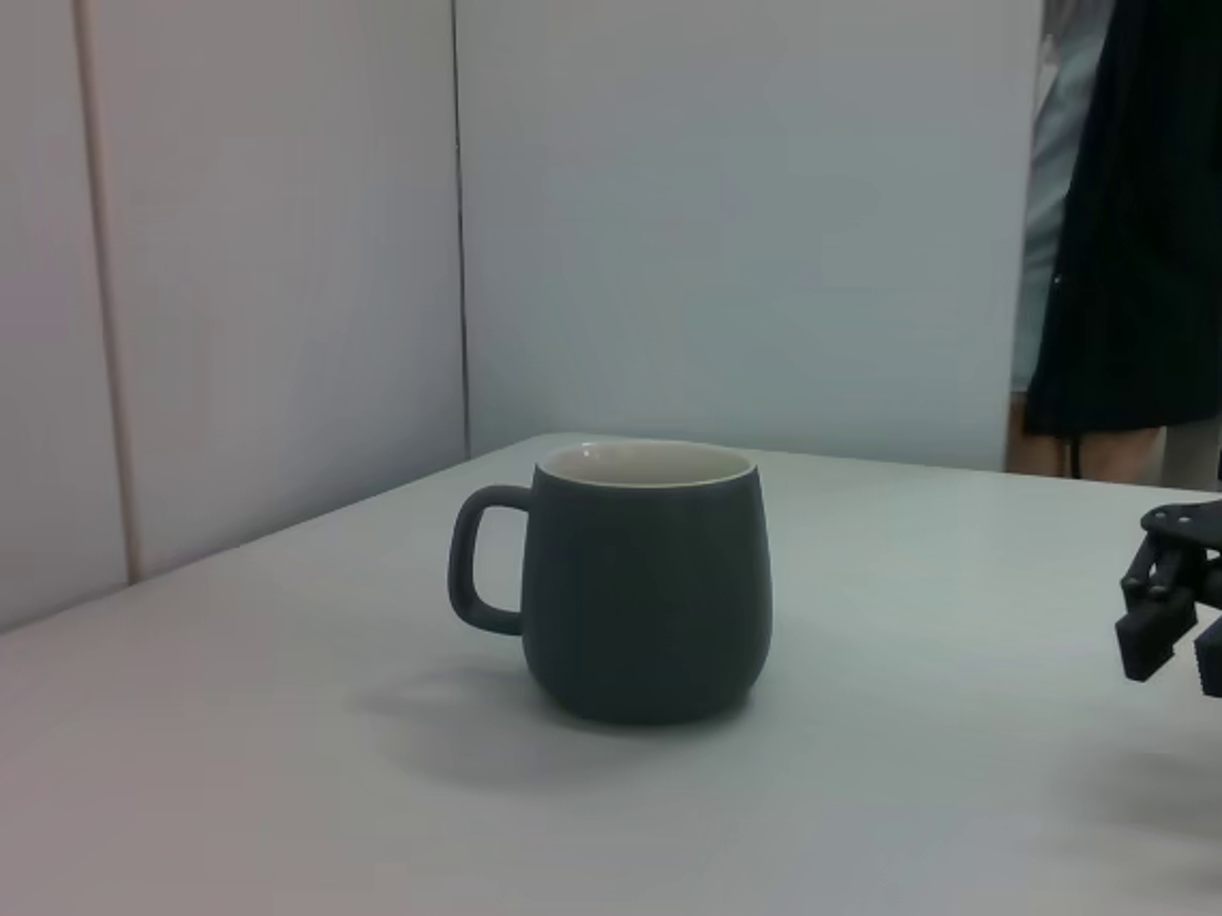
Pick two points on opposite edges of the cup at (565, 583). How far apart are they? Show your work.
True size ≈ 12.7 cm
Edge pixels: (448, 583), (771, 583)
Size in pixels = 771 - 448 = 323 px
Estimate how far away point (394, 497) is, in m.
0.779
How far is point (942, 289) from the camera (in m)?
0.816
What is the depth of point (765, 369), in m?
0.861
